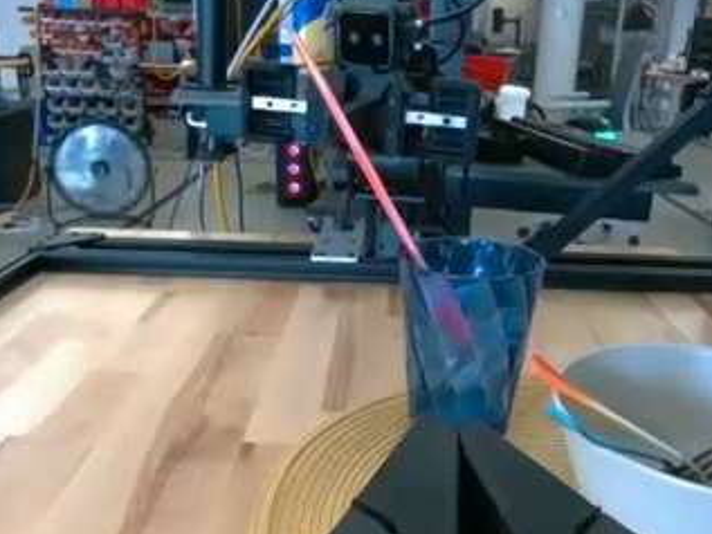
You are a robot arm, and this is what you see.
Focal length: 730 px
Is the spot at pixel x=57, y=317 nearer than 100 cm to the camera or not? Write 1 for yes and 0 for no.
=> 1
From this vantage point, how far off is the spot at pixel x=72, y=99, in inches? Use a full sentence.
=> From the lens, the spot at pixel x=72, y=99 is about 145.6 in away.
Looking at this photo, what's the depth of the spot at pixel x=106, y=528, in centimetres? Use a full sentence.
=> The z-distance from the camera to the spot at pixel x=106, y=528 is 33.9 cm.
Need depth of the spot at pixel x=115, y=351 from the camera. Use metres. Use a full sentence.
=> Relative to the camera, the spot at pixel x=115, y=351 sits at a depth of 0.506 m.
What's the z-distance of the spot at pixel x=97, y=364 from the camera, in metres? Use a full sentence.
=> The spot at pixel x=97, y=364 appears at a camera distance of 0.488 m.
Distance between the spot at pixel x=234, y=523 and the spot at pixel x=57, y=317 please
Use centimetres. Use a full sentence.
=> Measured point to point, the spot at pixel x=234, y=523 and the spot at pixel x=57, y=317 are 28.0 cm apart.
